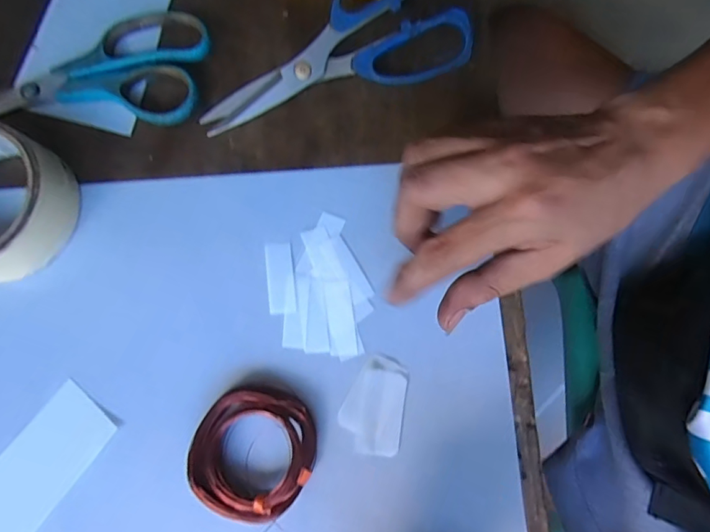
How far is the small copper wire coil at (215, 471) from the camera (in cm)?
25.0
